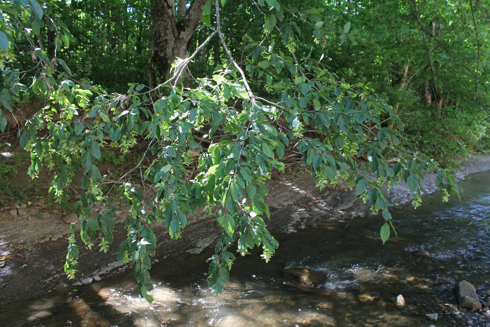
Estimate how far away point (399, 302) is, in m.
3.56
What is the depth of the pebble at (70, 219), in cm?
471.9
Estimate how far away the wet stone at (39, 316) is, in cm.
317.6
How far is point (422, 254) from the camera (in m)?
4.62
